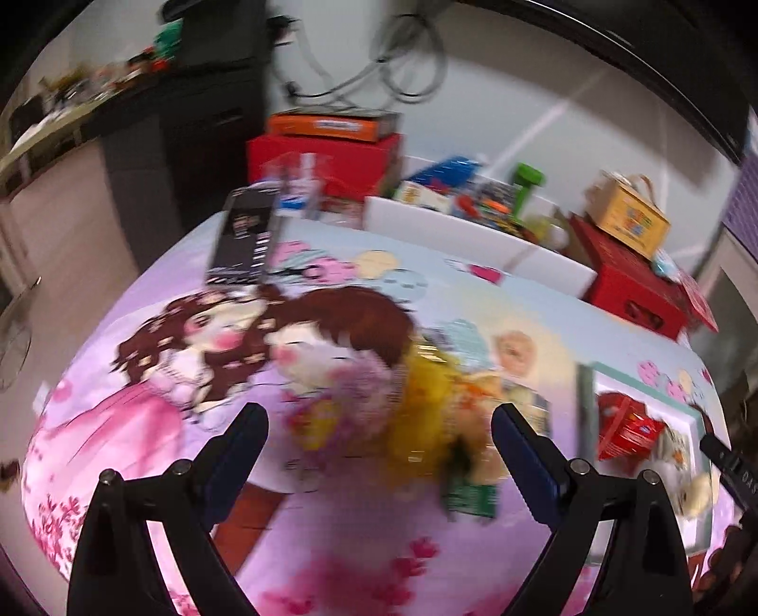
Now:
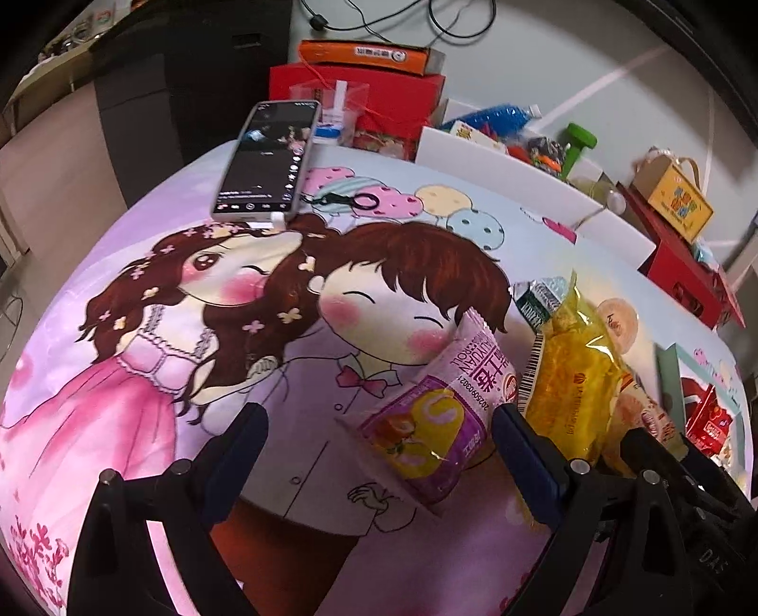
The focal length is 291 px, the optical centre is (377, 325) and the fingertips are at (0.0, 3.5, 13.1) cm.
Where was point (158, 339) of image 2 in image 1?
[171, 372]
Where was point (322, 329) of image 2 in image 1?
[275, 366]
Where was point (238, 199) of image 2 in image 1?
[222, 274]
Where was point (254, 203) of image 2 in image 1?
[233, 277]
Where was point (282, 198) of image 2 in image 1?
[253, 274]
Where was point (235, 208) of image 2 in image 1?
[221, 281]
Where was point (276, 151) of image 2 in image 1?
[249, 235]
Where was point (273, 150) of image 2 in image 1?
[246, 234]
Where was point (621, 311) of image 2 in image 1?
[520, 341]
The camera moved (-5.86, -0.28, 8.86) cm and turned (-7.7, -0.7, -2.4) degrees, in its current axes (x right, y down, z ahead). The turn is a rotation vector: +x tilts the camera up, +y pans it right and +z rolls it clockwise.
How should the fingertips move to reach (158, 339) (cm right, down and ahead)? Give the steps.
In image 1: (171, 372)
Lens distortion: too large to triangulate
Estimated depth ≈ 14.6 cm
Right of the camera ≈ -13.9 cm
Down from the camera ≈ 0.9 cm
Offset = (right, down, depth) − fingertips = (-13.9, 0.9, 14.6) − (0.0, 3.5, 13.1) = (-13.9, -2.6, 1.5) cm
Is that point where the fingertips would close? no
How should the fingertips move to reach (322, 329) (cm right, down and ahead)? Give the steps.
In image 1: (275, 366)
Lens distortion: too large to triangulate
Estimated depth ≈ 16.4 cm
Right of the camera = (x − centre x) × depth ÷ focal length = (322 − 377) × 16.4 ÷ 291 = -3.1 cm
Down from the camera = (y − centre y) × depth ÷ focal length = (329 − 325) × 16.4 ÷ 291 = 0.2 cm
Offset = (right, down, depth) − fingertips = (-3.1, 0.2, 16.4) − (0.0, 3.5, 13.1) = (-3.1, -3.3, 3.3) cm
Is that point where the fingertips would close? no
